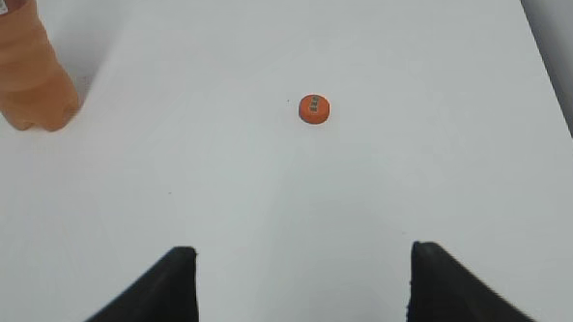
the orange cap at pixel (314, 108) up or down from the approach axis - Down
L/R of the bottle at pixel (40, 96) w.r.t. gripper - Left
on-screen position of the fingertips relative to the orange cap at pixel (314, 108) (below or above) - Below
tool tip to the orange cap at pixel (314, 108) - 33 centimetres
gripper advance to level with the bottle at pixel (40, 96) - 30 centimetres
